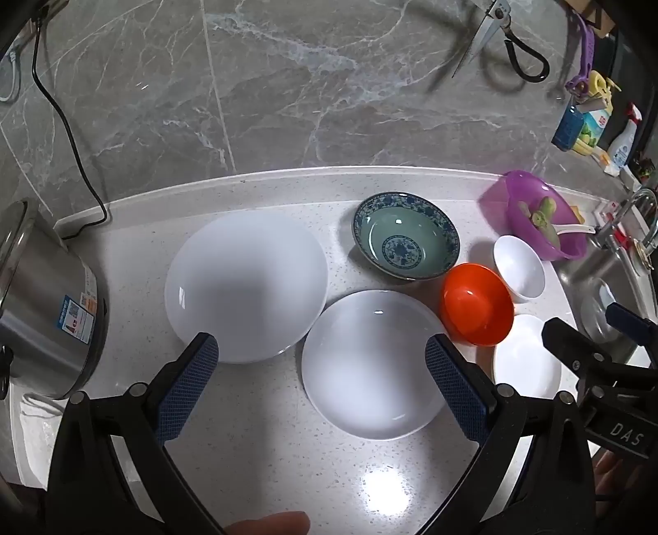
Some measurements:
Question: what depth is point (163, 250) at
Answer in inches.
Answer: Around 13.8 inches

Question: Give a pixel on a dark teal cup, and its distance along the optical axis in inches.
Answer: Dark teal cup not visible

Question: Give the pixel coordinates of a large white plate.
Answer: (246, 283)

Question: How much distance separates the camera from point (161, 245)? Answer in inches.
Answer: Around 13.9 inches

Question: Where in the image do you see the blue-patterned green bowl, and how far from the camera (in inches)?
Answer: (405, 234), 14.3 inches

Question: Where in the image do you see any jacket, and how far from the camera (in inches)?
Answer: Not in the image

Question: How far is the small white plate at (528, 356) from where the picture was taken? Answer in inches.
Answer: Around 10.8 inches

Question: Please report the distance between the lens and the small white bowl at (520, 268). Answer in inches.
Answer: Around 13.2 inches

